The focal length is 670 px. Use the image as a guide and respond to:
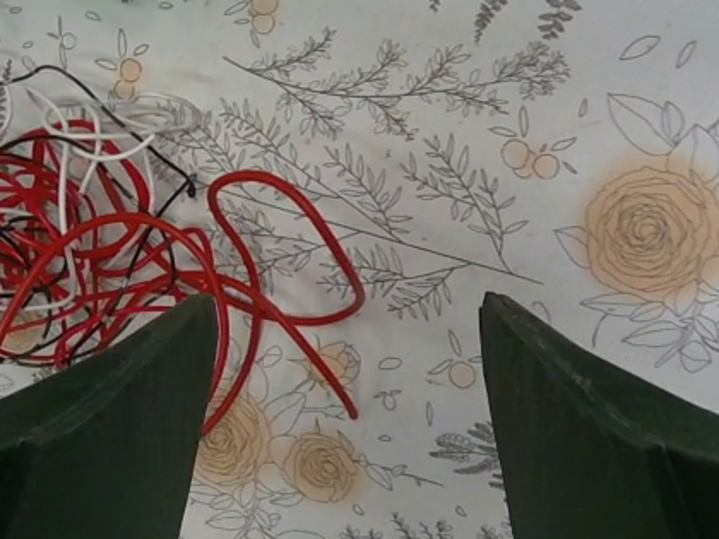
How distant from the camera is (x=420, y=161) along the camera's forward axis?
0.229m

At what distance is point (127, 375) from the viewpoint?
0.096m

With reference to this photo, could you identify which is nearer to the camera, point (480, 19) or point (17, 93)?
point (480, 19)

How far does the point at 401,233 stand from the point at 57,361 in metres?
0.148

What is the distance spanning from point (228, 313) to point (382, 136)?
8.9 cm

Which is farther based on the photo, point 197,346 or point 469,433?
point 469,433

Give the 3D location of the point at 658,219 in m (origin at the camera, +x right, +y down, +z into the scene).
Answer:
(0.094, -0.016, 0.210)

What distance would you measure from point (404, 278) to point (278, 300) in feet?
0.160

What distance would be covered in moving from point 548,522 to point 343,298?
0.148m

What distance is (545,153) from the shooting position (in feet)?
0.712

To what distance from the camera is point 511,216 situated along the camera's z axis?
8.77 inches

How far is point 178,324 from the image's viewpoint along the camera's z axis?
4.76 inches

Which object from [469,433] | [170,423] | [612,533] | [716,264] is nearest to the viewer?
[612,533]

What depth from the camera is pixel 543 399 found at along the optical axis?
103mm

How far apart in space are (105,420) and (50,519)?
16 millimetres

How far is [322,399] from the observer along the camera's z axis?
250 millimetres

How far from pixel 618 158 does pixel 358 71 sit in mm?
91

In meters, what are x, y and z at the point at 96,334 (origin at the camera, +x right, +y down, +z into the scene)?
(-0.104, 0.026, 0.267)

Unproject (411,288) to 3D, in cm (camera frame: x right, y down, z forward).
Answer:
(1.8, 0.6, 23.5)

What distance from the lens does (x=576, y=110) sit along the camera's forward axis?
0.213 m

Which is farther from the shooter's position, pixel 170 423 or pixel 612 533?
pixel 170 423

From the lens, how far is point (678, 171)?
0.678ft

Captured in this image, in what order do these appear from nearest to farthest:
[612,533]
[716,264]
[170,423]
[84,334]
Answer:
[612,533], [170,423], [716,264], [84,334]
